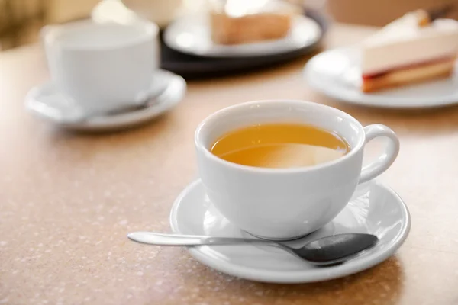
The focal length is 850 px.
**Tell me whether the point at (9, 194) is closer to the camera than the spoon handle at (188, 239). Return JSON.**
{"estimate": false}

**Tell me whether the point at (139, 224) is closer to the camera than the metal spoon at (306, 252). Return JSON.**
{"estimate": false}

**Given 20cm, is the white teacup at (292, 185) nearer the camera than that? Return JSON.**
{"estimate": false}

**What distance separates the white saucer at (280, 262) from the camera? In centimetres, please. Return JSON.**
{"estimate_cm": 49.0}

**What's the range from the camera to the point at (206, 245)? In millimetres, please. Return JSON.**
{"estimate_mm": 499}

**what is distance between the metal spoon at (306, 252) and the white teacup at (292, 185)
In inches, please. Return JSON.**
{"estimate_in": 1.6}

